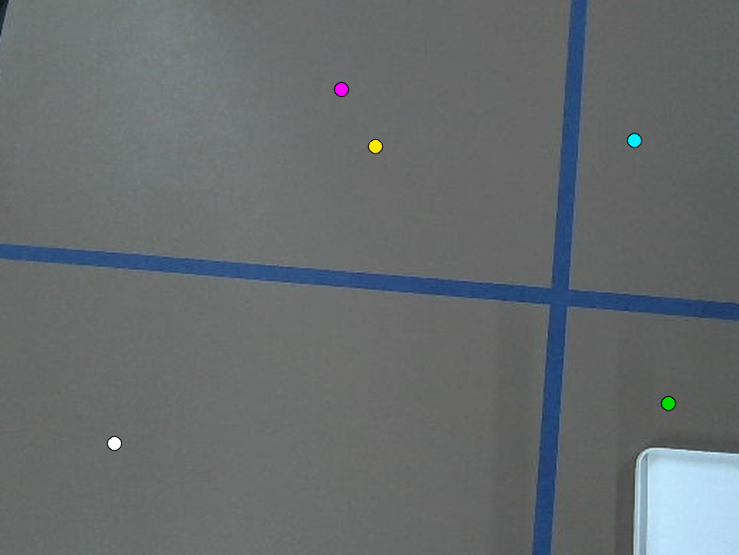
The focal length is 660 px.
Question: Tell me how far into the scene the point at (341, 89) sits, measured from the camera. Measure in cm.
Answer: 43.5

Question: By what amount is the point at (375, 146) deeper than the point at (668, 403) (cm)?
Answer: 5.9

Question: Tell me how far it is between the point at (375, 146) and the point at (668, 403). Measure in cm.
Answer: 23.1

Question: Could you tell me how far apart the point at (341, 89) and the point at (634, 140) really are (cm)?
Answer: 18.5

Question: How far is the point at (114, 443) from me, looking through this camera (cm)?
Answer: 40.8

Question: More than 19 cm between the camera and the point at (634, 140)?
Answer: Yes.

